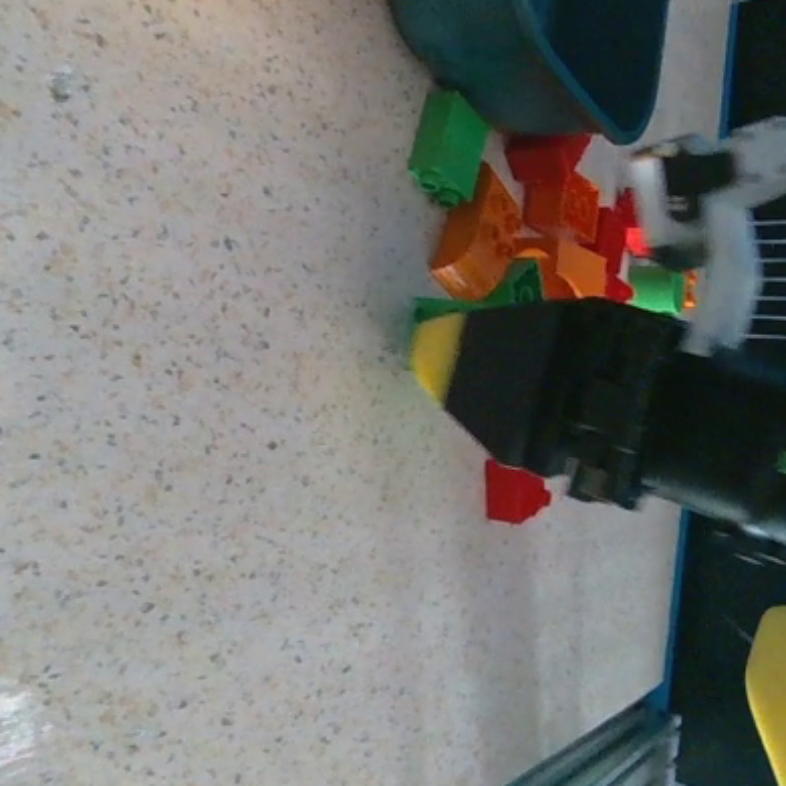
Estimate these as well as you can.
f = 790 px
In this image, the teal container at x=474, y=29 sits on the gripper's right.
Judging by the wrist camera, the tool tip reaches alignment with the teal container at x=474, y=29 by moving up.
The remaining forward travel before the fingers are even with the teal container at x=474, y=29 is 25.4 cm.
